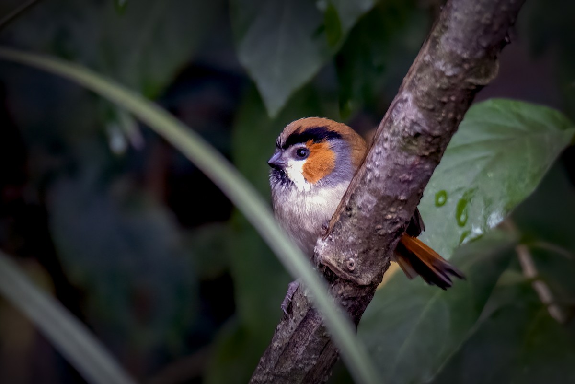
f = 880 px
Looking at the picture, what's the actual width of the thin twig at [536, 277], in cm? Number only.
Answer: 0.4
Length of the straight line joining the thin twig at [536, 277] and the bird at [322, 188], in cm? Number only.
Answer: 10.7
